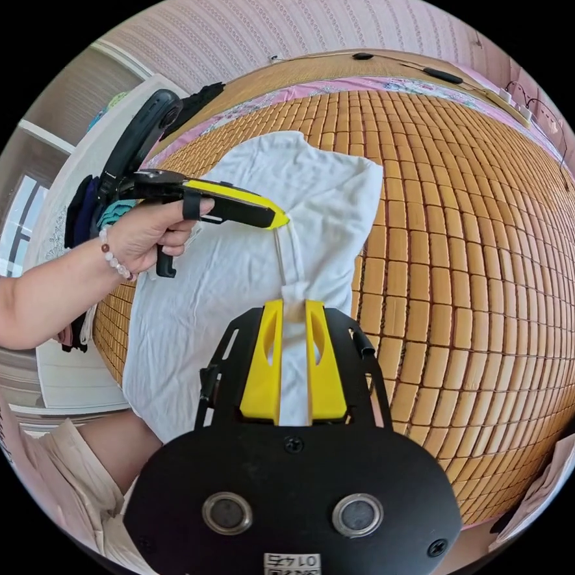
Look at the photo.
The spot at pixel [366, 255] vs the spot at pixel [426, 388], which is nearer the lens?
spot at pixel [426, 388]
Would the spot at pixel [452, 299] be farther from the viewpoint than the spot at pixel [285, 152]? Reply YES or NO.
NO
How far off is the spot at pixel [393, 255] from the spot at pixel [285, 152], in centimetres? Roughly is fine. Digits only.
24
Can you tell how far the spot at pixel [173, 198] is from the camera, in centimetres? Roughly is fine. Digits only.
14
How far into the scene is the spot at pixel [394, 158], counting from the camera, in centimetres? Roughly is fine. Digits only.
19
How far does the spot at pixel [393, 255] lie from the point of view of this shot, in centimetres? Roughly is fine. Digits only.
17
